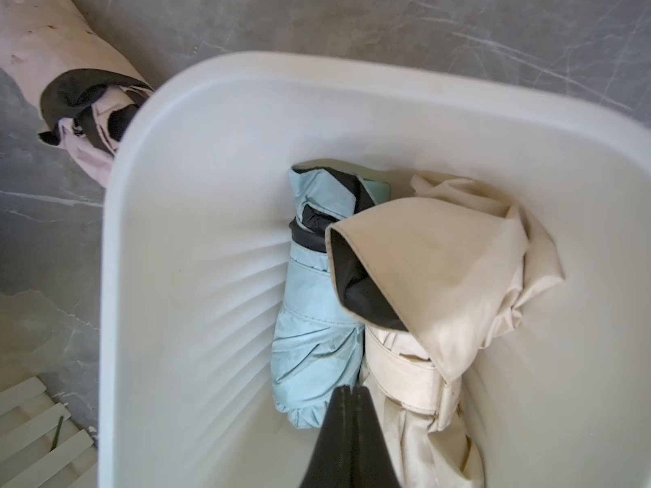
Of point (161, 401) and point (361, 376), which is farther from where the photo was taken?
point (361, 376)

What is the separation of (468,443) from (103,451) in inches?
6.72

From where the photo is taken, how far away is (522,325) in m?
0.12

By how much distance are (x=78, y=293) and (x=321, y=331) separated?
0.897 feet

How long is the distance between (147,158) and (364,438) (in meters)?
0.10

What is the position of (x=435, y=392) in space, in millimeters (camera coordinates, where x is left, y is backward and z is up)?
(-60, -142, -74)

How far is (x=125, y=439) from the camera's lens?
11.4cm

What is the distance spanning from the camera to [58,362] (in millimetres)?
313

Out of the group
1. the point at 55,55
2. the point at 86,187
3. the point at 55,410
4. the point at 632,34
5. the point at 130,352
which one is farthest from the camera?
the point at 55,410

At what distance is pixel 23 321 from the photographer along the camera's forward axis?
12.50 inches

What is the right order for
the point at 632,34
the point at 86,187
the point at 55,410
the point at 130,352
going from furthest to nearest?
the point at 55,410, the point at 86,187, the point at 632,34, the point at 130,352

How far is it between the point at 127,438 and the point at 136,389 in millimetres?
19

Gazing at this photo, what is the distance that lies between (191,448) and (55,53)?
24.7 centimetres

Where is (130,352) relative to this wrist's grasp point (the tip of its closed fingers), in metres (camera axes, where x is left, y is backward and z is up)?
(0.080, -0.013, 0.013)

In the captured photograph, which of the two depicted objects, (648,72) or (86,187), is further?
(86,187)

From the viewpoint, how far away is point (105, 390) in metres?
0.11

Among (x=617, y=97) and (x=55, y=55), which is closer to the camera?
(x=617, y=97)

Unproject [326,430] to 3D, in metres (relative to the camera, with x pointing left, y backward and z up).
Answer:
(-0.001, -0.073, -0.047)

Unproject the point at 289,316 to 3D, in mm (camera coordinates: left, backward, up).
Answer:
(21, -171, -42)

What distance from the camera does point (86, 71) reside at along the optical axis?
192 mm

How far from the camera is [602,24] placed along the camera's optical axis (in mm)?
154

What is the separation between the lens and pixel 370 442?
0.07m

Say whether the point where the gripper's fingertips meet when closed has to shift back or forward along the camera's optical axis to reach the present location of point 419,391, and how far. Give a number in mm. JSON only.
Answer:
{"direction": "forward", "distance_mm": 49}

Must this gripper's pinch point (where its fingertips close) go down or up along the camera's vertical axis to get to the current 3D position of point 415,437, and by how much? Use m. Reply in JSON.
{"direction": "down", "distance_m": 0.048}

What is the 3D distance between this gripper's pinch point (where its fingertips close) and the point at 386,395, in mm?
72

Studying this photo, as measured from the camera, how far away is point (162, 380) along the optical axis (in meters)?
0.12

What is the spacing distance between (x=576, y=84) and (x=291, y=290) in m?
0.21
